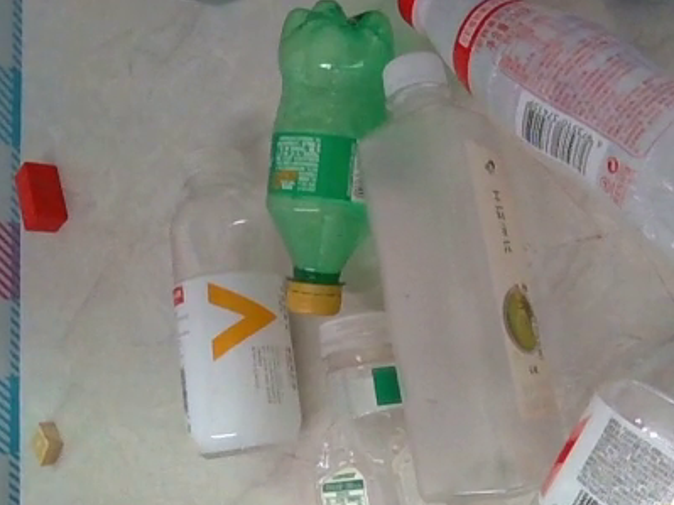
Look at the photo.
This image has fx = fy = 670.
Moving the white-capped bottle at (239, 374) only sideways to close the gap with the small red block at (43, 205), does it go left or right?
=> Left
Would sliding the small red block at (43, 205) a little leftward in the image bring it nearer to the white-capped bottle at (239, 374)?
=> No
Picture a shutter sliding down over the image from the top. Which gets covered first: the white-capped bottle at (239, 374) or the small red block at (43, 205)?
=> The small red block
